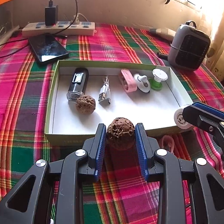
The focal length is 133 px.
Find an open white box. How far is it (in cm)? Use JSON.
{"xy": [51, 98], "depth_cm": 17.2}
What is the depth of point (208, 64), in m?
0.496
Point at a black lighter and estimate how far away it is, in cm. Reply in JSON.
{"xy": [78, 84], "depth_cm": 20.7}
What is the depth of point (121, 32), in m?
0.475
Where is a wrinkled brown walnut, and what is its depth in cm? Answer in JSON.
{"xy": [120, 134], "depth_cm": 11.5}
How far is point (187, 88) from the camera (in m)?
0.316
